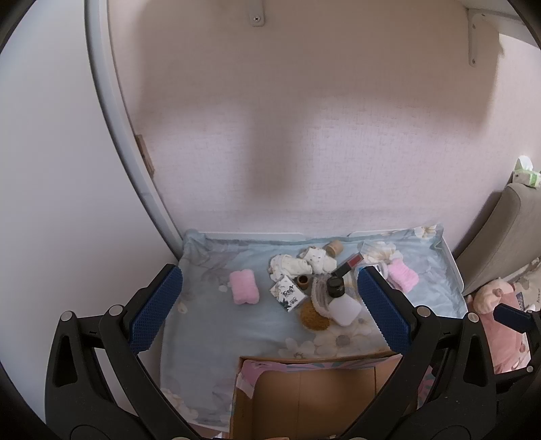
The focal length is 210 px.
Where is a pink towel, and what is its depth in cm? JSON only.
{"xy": [402, 277], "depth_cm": 39.0}
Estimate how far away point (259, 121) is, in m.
0.323
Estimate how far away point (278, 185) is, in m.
0.412
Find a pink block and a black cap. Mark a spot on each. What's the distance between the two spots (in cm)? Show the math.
Pink block: pixel (243, 280), depth ≈ 43.8 cm
Black cap: pixel (335, 283), depth ≈ 38.0 cm
Offset across the image ≈ 18.6 cm
Depth offset = 43.8 - 38.0 = 5.8 cm
Straight-line distance = √(offset across the image² + depth offset²) = √(18.6² + 5.8²) = 19.5 cm
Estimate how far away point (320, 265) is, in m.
0.429
